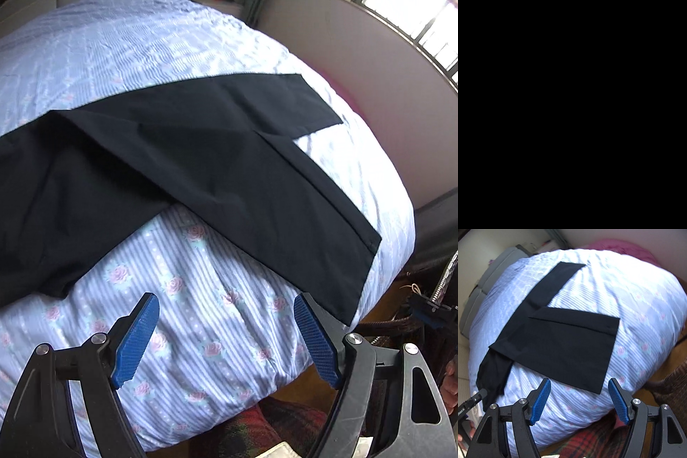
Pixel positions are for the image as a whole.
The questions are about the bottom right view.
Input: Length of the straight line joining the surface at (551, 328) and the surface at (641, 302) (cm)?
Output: 26.0
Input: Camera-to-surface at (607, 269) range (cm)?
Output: 30.1
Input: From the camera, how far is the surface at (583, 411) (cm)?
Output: 24.6
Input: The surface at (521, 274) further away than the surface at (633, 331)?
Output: Yes.
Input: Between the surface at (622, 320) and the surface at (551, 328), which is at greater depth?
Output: surface at (551, 328)
